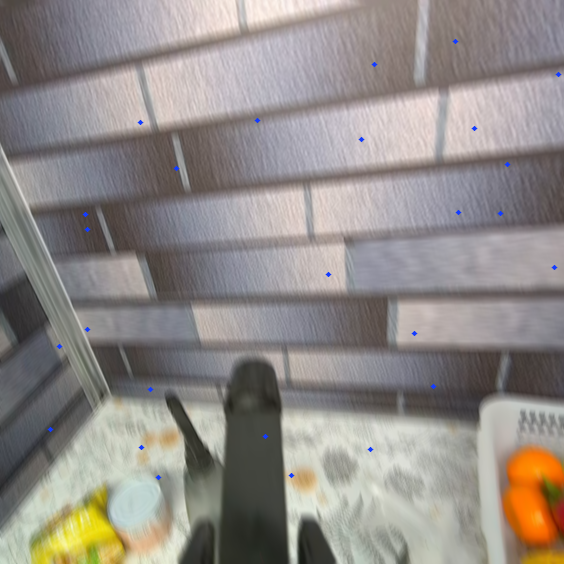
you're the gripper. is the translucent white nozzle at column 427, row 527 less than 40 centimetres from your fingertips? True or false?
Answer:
true
